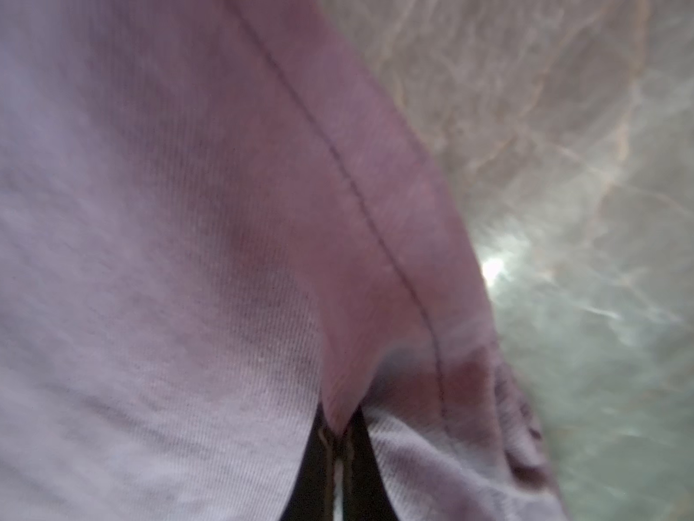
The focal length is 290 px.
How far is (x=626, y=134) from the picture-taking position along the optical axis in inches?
2.73

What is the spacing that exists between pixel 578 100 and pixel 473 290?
0.155 feet

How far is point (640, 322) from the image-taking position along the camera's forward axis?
3.31 inches

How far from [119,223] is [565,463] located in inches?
6.07

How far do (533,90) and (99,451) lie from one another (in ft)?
0.560

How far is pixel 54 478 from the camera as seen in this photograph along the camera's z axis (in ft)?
0.364

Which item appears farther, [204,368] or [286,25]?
[204,368]

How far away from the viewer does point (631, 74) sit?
66 millimetres

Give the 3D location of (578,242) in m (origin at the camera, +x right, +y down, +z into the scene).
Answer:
(0.059, -0.004, 0.078)

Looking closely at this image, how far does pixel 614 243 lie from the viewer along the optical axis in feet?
0.254

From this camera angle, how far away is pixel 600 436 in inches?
3.82

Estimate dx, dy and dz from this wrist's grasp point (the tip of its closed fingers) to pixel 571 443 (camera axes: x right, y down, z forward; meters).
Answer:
(0.077, 0.006, 0.003)

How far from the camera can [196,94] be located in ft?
0.227

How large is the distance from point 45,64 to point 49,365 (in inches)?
3.39

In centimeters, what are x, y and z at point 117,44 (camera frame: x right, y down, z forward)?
(-5.5, -4.8, 6.5)

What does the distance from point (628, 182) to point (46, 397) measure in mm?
184

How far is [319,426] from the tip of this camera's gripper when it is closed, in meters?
0.014

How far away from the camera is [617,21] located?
6.3 centimetres

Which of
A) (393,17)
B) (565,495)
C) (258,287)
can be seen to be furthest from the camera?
(565,495)

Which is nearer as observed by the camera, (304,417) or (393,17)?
(393,17)

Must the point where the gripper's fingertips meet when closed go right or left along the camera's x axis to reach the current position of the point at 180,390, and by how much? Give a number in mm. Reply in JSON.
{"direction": "left", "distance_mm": 50}

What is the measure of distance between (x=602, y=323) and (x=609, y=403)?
0.026m

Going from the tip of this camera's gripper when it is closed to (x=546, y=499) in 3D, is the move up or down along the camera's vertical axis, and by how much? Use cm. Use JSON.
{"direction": "down", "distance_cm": 2.5}

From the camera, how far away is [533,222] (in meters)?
0.077

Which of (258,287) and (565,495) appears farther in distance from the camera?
(565,495)

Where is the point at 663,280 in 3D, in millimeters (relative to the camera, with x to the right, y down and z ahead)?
(81, 5, 80)

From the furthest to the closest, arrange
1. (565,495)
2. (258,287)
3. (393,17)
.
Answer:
(565,495) > (258,287) > (393,17)
